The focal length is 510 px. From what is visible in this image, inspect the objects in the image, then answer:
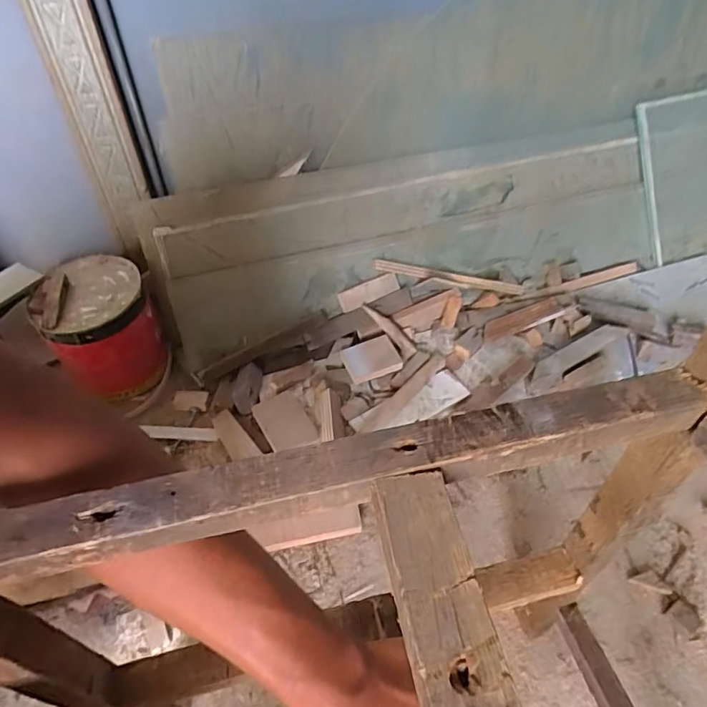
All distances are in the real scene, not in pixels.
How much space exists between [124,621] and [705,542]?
2.219 ft

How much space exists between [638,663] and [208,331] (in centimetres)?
70.2

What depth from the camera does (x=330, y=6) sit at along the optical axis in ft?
2.064

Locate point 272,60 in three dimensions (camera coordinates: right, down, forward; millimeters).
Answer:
(-104, -379, 662)

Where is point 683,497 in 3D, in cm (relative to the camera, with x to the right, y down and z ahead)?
(42.1, 18.4, 65.3)

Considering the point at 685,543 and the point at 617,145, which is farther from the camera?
the point at 617,145

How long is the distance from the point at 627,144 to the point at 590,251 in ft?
0.642

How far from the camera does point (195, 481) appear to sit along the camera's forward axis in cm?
21.4

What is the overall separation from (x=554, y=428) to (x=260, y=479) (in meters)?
0.133

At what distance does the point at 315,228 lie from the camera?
0.799m

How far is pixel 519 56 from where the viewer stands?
2.682 ft

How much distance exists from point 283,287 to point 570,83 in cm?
60.6

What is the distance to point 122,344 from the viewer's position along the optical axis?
723 mm

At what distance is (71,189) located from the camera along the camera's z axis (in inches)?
30.50

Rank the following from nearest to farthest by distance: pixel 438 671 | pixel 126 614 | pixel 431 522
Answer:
pixel 438 671
pixel 431 522
pixel 126 614

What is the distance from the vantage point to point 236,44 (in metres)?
0.637

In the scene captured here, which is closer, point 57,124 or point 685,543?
point 685,543

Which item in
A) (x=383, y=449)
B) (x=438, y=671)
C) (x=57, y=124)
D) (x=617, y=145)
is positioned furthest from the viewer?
(x=617, y=145)

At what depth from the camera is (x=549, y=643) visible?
21.29 inches

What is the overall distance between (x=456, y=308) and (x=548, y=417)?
0.613 meters

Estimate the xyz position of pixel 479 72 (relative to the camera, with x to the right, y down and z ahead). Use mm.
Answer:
(201, -449, 818)

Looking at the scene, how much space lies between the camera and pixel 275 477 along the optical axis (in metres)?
0.215

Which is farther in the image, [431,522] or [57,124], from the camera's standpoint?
[57,124]
